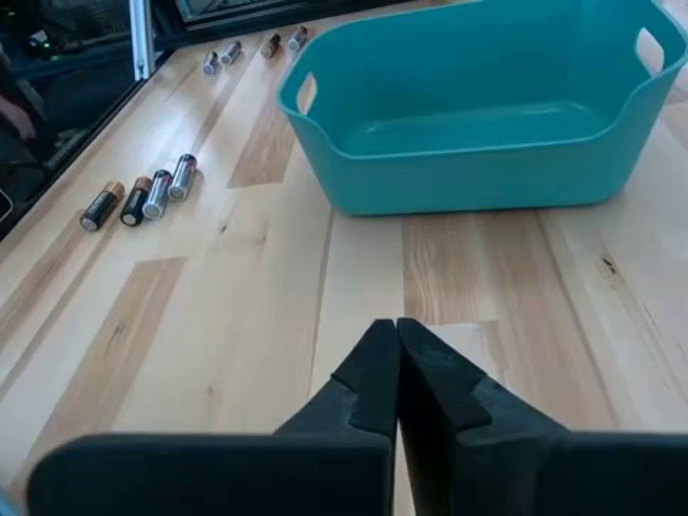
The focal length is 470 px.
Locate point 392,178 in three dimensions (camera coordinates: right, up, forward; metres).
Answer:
(0.026, 0.044, 0.257)

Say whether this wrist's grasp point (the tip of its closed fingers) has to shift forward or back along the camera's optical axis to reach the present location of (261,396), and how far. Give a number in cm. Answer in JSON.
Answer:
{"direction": "forward", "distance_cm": 10.5}

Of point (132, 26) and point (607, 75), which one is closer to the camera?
point (607, 75)

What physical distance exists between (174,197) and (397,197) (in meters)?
0.184

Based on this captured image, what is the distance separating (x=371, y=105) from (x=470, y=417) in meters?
0.337

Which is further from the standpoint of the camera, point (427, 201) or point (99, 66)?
point (99, 66)

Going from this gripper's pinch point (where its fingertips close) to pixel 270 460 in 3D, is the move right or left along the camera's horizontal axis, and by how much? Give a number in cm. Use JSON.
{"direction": "left", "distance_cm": 1.7}

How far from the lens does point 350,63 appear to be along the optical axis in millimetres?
348

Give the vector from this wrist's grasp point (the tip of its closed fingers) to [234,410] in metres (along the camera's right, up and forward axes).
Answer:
(-0.061, -0.050, 0.102)

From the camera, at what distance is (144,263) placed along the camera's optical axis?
31.1cm

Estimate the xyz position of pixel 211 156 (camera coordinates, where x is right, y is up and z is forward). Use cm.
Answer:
(-11.6, 8.8, 40.8)

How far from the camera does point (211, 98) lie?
1.699 feet

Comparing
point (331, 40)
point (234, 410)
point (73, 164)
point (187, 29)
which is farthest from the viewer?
point (187, 29)

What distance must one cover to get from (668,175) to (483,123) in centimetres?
12.8

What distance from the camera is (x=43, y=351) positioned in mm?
267

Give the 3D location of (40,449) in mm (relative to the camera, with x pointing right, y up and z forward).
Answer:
(-143, -90, 217)

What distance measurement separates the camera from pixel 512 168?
239 millimetres

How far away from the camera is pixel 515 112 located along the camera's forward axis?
13.71 inches

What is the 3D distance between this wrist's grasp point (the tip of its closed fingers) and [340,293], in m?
0.144

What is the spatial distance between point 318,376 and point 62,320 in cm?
17.6

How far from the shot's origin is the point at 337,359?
0.220 metres

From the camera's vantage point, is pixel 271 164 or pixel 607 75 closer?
pixel 607 75

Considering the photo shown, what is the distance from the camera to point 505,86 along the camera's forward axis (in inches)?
13.54

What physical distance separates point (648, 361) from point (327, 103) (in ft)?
0.848

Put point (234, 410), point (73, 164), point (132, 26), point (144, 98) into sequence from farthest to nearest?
point (132, 26) → point (144, 98) → point (73, 164) → point (234, 410)

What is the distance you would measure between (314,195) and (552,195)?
6.07 inches

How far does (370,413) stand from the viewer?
0.208 feet
